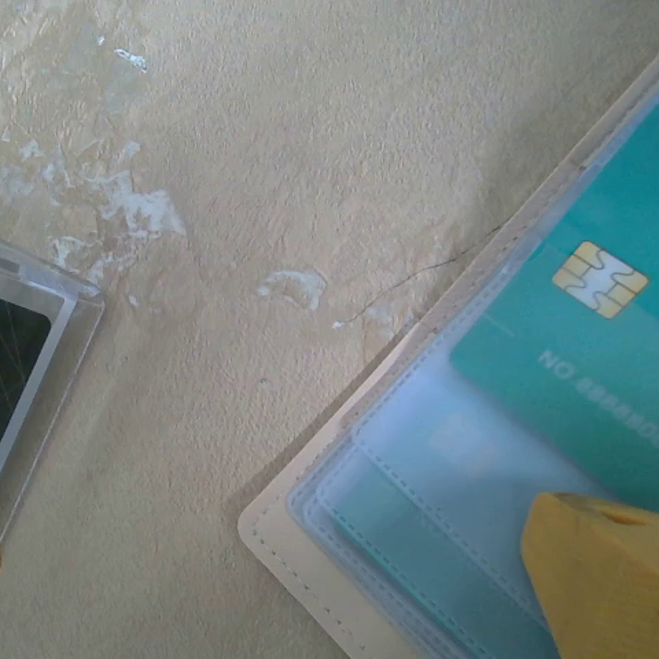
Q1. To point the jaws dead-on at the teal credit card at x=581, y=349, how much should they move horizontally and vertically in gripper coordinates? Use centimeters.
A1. Move the gripper 5.8 centimeters right and 2.6 centimeters up.

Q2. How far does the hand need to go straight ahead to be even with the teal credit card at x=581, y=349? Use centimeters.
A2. Approximately 1.5 centimeters.

